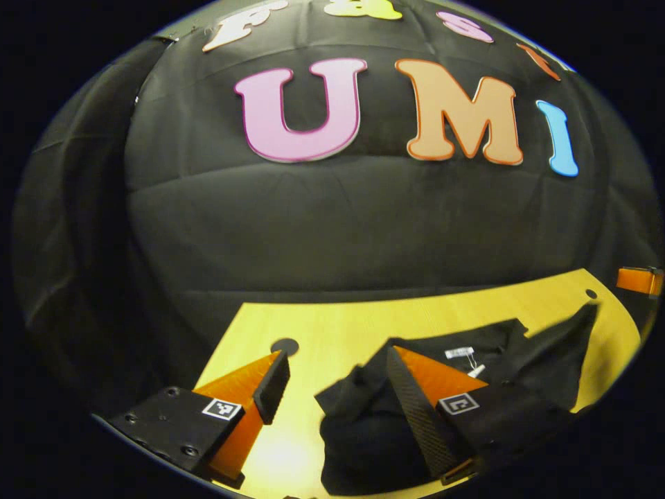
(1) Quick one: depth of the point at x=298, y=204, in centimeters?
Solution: About 48.7 centimeters.
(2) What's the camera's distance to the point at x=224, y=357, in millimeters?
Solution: About 323 millimeters.
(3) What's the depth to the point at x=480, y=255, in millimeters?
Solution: About 480 millimeters.
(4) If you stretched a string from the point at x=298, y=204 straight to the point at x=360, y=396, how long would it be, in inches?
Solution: About 17.3 inches.
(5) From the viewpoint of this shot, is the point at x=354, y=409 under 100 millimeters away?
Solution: No.
